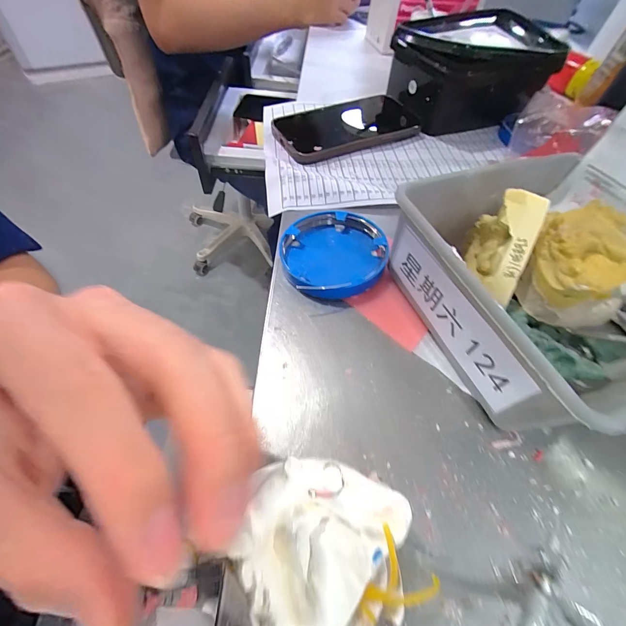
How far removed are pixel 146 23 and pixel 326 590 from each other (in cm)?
86.8

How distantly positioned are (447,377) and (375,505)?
97mm

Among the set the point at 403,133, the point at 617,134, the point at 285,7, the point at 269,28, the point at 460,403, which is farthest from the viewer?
the point at 269,28

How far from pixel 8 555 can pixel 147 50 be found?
3.376 ft

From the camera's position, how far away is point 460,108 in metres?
0.360

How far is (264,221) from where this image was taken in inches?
53.42

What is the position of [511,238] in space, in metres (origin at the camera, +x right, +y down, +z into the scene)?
(0.117, -0.044, 0.184)

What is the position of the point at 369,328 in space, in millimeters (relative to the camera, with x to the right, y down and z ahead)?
(38, 10, 207)

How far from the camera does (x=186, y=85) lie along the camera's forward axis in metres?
0.786

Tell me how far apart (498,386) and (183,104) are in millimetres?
990

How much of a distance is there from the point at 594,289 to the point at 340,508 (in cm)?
16.7

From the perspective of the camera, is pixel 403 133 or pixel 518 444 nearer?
pixel 518 444

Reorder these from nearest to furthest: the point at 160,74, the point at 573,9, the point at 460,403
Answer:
the point at 460,403
the point at 573,9
the point at 160,74

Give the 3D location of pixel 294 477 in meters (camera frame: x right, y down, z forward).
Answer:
(-0.007, 0.064, 0.121)

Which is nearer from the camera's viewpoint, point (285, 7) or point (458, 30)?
point (458, 30)

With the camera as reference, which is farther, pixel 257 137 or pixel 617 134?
pixel 257 137

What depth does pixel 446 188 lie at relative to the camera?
0.201 metres

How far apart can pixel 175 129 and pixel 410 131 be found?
2.643ft

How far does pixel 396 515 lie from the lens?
12.0cm

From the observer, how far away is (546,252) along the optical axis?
188 mm

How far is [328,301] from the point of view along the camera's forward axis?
21.8 centimetres

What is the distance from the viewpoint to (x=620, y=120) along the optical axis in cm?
21.0

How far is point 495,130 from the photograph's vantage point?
1.292 feet
